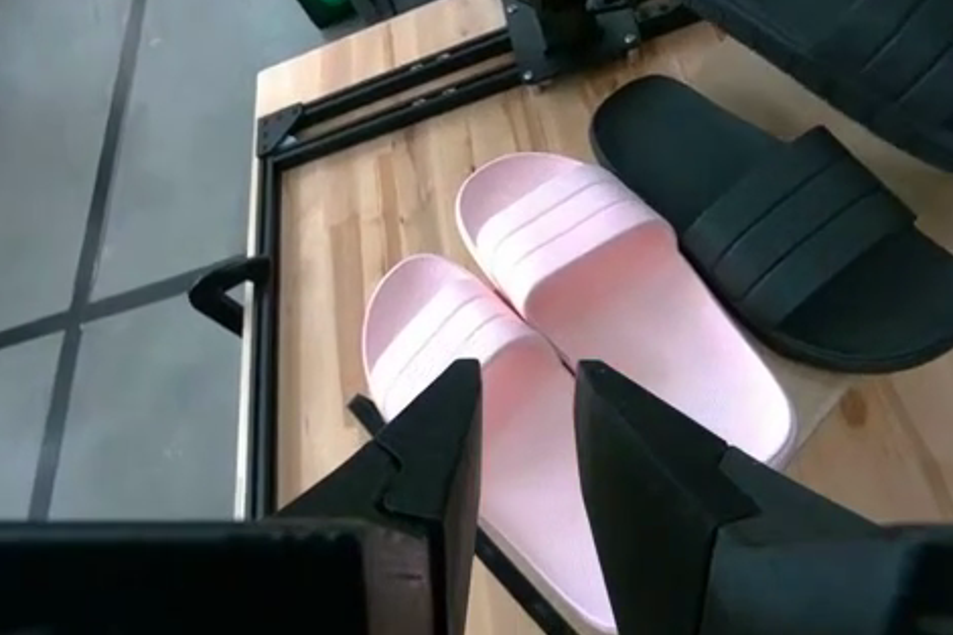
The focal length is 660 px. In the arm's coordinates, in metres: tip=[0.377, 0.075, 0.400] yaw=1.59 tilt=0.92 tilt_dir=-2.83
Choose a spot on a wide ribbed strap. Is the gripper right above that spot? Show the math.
Wide ribbed strap: pixel (580, 212)
Spot straight below the gripper: (711, 590)
Gap right in the image ≈ -0.027 m
Gap up in the image ≈ 0.177 m
Image right, in the arm's axes = (cos(yaw), sin(yaw)) = (cos(1.59), sin(1.59)) = (-0.019, 1.000)
Image up, in the arm's axes = (-sin(yaw), cos(yaw)) = (-1.000, -0.019)
Move = gap right × image right + gap up × image up = -0.027 × (-0.019, 1.000) + 0.177 × (-1.000, -0.019) = (-0.176, -0.030) m
Target = tip + move = (0.377, 0.075) + (-0.176, -0.030) = (0.201, 0.045) m
Distance to move = √((-0.176)² + (-0.030)²) = 0.179 m
Lined up (within 0.02 m)? 0.179 ≥ 0.02, so no
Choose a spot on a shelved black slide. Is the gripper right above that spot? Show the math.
Shelved black slide: pixel (846, 291)
Spot straight below the gripper: (711, 590)
Gap right in the image ≈ 0.096 m
Gap up in the image ≈ 0.119 m
Image right, in the arm's axes = (cos(yaw), sin(yaw)) = (cos(1.59), sin(1.59)) = (-0.019, 1.000)
Image up, in the arm's axes = (-sin(yaw), cos(yaw)) = (-1.000, -0.019)
Move = gap right × image right + gap up × image up = 0.096 × (-0.019, 1.000) + 0.119 × (-1.000, -0.019) = (-0.121, 0.094) m
Target = tip + move = (0.377, 0.075) + (-0.121, 0.094) = (0.256, 0.169) m
Distance to move = √((-0.121)² + 0.094²) = 0.153 m
Lined up (within 0.02 m)? 0.153 ≥ 0.02, so no
